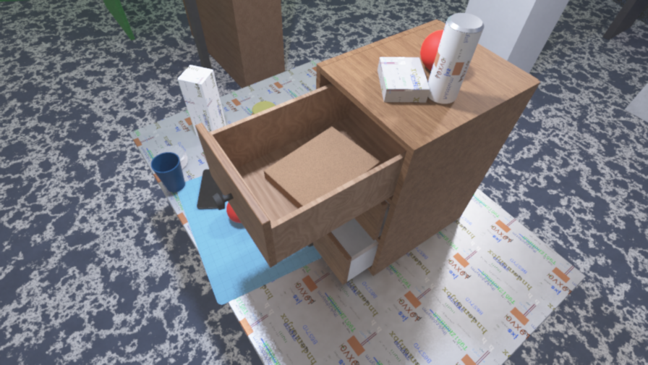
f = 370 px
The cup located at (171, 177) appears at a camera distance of ninety-seven centimetres.
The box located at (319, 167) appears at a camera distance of sixty-eight centimetres.
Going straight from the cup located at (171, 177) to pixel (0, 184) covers one hundred fifty-three centimetres.
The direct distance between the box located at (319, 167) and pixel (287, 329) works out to thirty-nine centimetres.
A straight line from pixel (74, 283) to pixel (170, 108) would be one hundred fourteen centimetres long.
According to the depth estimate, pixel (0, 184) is one hundred eighty-six centimetres from the camera.
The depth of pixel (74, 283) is one hundred fifty-five centimetres.
